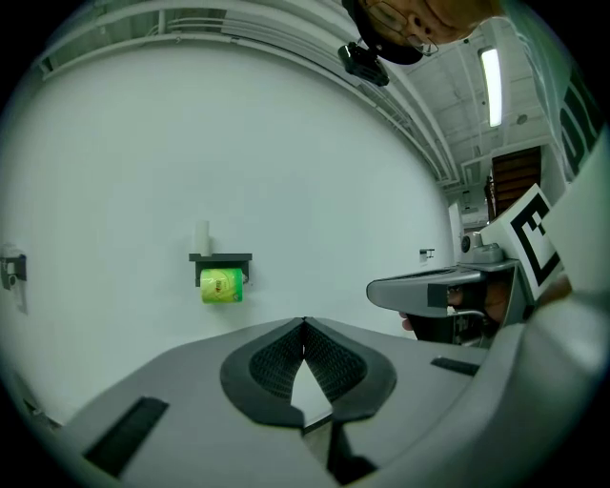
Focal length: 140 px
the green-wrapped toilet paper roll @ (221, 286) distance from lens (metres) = 0.316
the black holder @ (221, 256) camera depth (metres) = 0.347
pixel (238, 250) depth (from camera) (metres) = 0.453
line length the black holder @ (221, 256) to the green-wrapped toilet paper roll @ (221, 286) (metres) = 0.078
